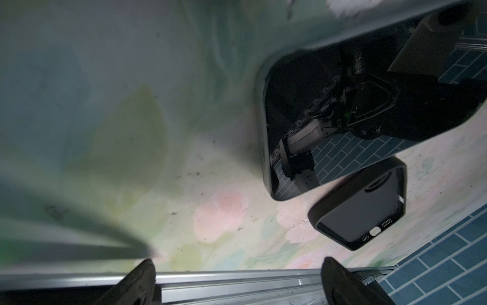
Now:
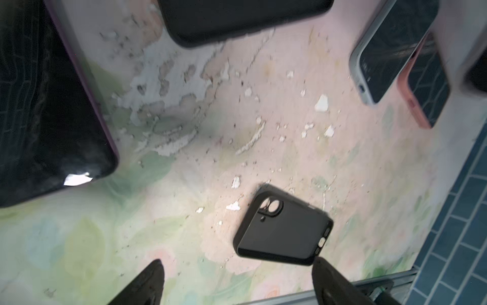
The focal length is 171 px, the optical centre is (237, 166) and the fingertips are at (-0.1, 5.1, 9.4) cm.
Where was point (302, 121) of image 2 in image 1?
out of view
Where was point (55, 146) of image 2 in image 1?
out of view
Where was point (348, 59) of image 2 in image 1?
out of view
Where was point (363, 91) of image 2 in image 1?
out of view
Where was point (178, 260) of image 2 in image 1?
[248, 213]
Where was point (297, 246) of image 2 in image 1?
[353, 229]
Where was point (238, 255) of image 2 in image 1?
[308, 224]
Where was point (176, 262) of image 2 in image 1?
[244, 215]
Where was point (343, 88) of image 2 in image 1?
out of view
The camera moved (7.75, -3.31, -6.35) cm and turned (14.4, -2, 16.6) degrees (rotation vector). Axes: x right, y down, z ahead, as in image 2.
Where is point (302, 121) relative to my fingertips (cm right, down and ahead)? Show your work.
In image 1: out of view, so can't triangulate
Estimated depth ≈ 18.3 cm
Right of the camera ≈ 7.0 cm
Down from the camera ≈ -4.5 cm
Offset = (right, down, depth) - fingertips = (7.0, -4.5, 18.3) - (-0.1, 5.1, 9.4) = (7.1, -9.6, 8.9) cm
Between the fingers? no
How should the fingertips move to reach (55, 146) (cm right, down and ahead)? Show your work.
In image 1: out of view, so can't triangulate
Estimated depth ≈ 10.0 cm
Right of the camera = (x - centre x) × depth / focal length = (55 - 237) × 10.0 / 171 = -10.6 cm
Down from the camera = (y - centre y) × depth / focal length = (146 - 166) × 10.0 / 171 = -1.2 cm
Offset = (right, down, depth) - fingertips = (-10.6, -1.2, 10.0) - (-0.1, 5.1, 9.4) = (-10.5, -6.3, 0.6) cm
Between the fingers? no
